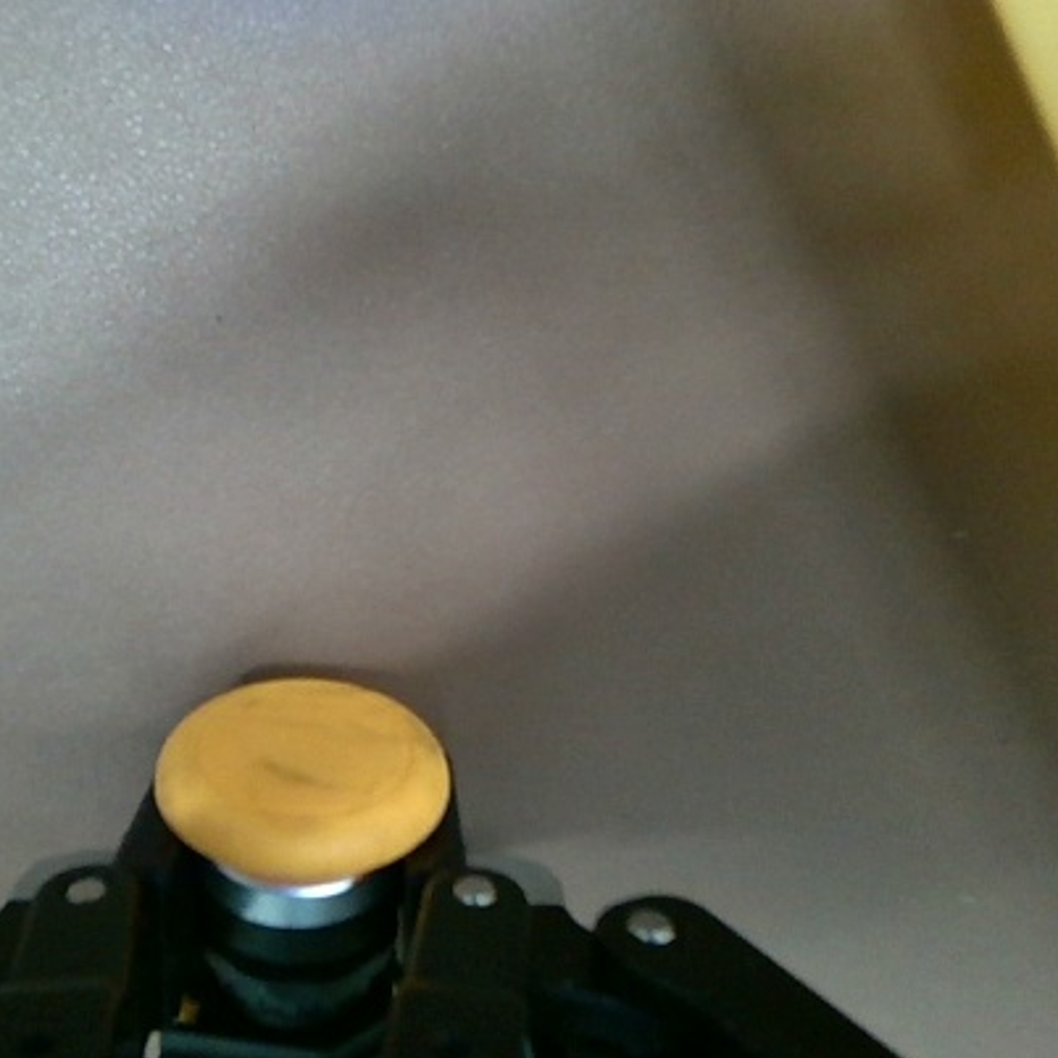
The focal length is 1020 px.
Operator: distance from camera to the yellow-capped button at column 301, row 782 in centimetres? Digits only.
Robot: 13.1
Operator: narrower than 8 cm, the yellow-capped button at column 301, row 782?
Robot: yes
